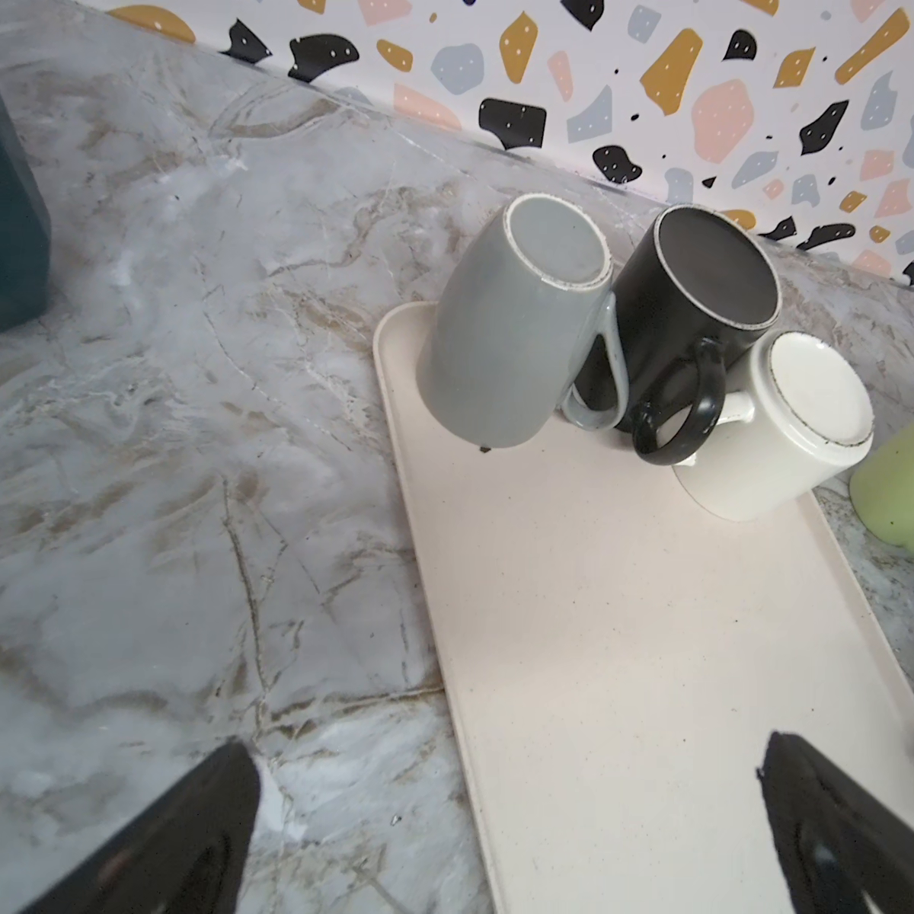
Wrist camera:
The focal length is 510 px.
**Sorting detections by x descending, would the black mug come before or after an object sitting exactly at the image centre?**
Before.

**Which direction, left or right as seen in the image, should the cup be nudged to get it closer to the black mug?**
Right.

